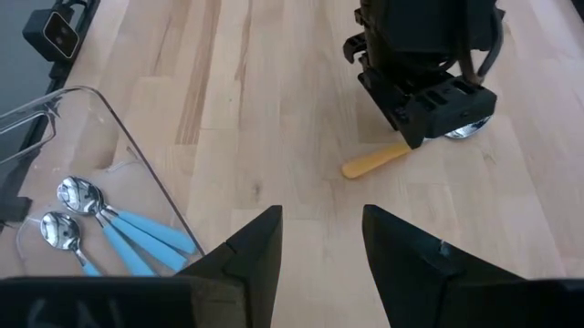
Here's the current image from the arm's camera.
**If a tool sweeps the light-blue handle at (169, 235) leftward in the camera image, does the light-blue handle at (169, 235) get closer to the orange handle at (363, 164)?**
no

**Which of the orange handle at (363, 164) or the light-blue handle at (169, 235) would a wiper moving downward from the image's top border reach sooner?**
the orange handle

